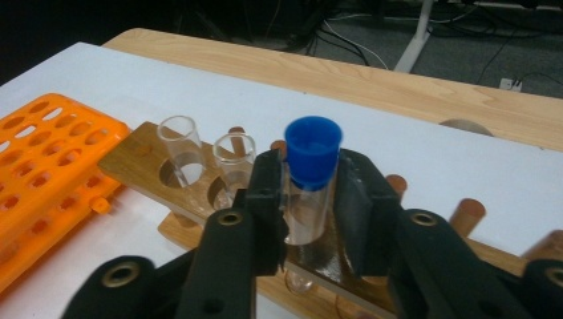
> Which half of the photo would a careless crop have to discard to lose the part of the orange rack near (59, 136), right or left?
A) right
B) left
B)
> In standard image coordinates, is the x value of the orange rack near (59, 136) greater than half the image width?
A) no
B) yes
A)
